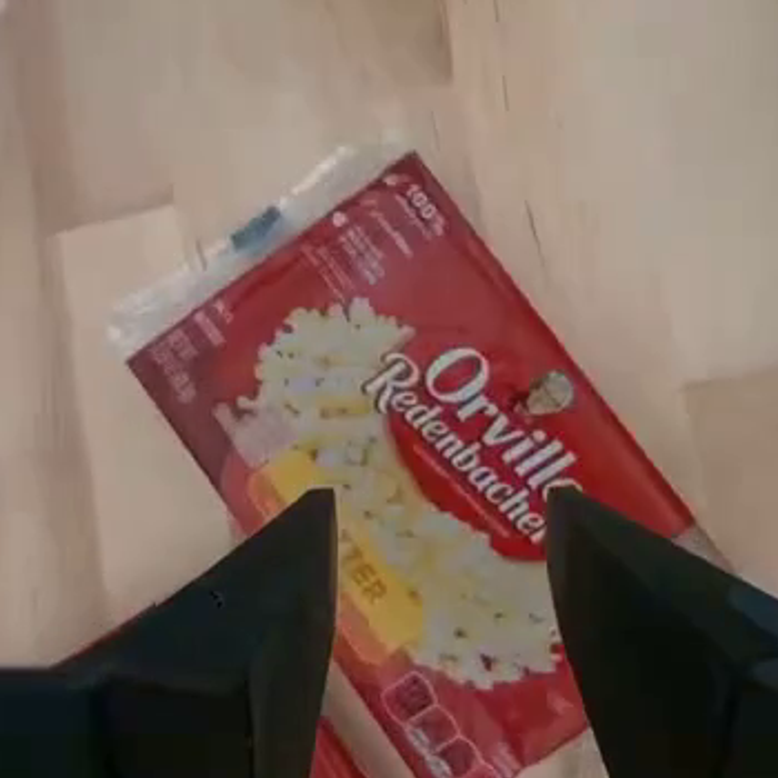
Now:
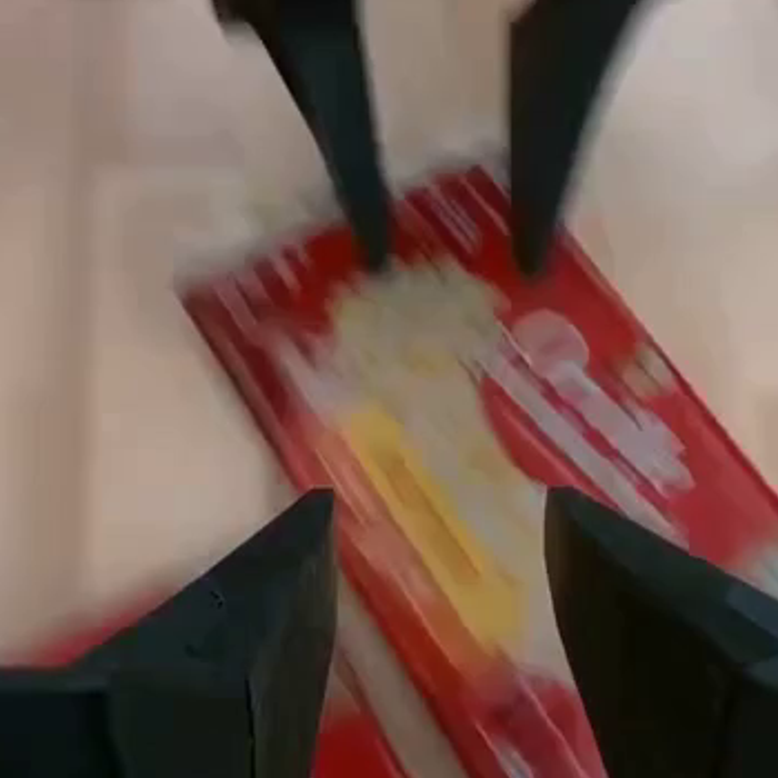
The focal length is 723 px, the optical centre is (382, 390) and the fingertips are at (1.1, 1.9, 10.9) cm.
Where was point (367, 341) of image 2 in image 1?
[287, 391]
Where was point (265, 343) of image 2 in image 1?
[200, 403]
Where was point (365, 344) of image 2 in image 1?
[286, 394]
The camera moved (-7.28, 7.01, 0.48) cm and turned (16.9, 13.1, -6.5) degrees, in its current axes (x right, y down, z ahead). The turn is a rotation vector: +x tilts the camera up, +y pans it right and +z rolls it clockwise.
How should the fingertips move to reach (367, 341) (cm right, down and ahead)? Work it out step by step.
Match in image 1: (287, 391)
Lens distortion: small
With the camera's turn undone = (287, 391) rotated by (-16.9, -13.1, 6.5) degrees = (89, 596)
Shift in x = 89 - 367 = -278 px
Pixels from centre = 89 - 382 = -293 px
Depth = (focal length · move right - pixels from centre · move ahead) / shift = (723 · (-7.28) - (-293) · 0.48) / (-278) = (-5263.44 - (-140.64)) / (-278) = -5122.8 / (-278) = 18.4 cm
Right of the camera = (x - centre x) · depth / focal length = (367 - 382) · 18.4 / 723 = -0.4 cm
Down from the camera = (y - centre y) · depth / focal length = (341 - 390) · 18.4 / 723 = -1.2 cm
From the fingertips = (right, down, depth) - fingertips = (-0.4, -1.2, 18.4) - (1.1, 1.9, 10.9) = (-1.5, -3.1, 7.5) cm
Between the fingers? no
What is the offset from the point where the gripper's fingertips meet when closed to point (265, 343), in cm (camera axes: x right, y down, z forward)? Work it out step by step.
Match in image 1: (200, 403)
Lens distortion: small
With the camera's turn undone = (200, 403) rotated by (-16.9, -13.1, 6.5) degrees = (-19, 601)
Shift in x = -19 - 265 = -284 px
Pixels from centre = -19 - 382 = -401 px
Depth = (focal length · move right - pixels from centre · move ahead) / shift = (723 · (-7.28) - (-401) · 0.48) / (-284) = (-5263.44 - (-192.48)) / (-284) = -5070.96 / (-284) = 17.9 cm
Right of the camera = (x - centre x) · depth / focal length = (265 - 382) · 17.9 / 723 = -2.9 cm
Down from the camera = (y - centre y) · depth / focal length = (343 - 390) · 17.9 / 723 = -1.2 cm
From the fingertips = (right, down, depth) - fingertips = (-2.9, -1.2, 17.9) - (1.1, 1.9, 10.9) = (-4.0, -3.1, 7.0) cm
Between the fingers? no
